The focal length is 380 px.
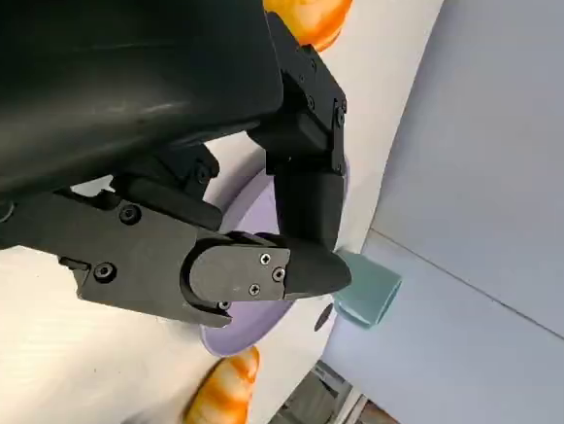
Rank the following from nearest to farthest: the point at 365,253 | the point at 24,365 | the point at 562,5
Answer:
the point at 24,365 < the point at 562,5 < the point at 365,253

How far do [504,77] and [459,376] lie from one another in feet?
1.460

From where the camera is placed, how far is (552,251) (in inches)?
17.87

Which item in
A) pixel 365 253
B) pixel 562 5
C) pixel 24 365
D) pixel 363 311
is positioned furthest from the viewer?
pixel 365 253

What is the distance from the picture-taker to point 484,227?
495 mm

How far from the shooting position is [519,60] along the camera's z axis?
0.409 metres

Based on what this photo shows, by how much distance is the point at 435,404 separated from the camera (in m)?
0.636

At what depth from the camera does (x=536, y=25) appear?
15.33 inches

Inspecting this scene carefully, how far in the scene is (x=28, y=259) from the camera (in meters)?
0.168

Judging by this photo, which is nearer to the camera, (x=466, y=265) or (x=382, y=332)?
(x=466, y=265)

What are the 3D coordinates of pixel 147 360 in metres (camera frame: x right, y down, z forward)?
(-0.098, 0.108, 0.280)

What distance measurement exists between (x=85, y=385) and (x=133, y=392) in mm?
53

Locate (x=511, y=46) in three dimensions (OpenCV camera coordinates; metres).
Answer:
(0.251, -0.182, 0.409)

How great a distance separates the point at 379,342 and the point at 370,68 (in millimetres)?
484

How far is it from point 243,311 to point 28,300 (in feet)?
0.655

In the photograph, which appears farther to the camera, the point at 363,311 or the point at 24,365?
the point at 363,311

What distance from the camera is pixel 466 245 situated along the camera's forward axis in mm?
519

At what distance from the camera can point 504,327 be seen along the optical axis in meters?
0.523

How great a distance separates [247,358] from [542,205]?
38.1cm

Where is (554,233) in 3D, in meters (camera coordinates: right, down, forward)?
(0.326, 0.026, 0.447)

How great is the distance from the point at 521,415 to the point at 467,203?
32.8 cm

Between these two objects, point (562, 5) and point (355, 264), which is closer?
point (562, 5)

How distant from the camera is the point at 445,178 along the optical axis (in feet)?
1.653
